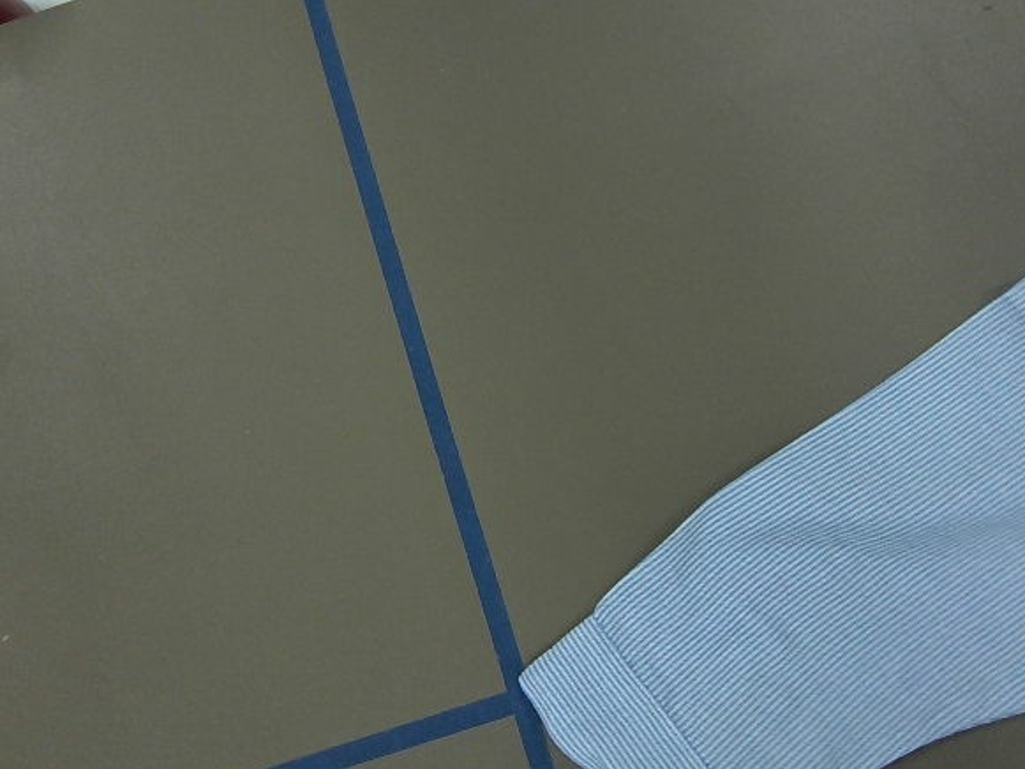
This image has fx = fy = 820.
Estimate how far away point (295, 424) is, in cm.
38.2
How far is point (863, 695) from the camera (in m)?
0.35
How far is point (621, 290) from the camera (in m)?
0.39
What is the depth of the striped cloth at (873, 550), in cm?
33.6
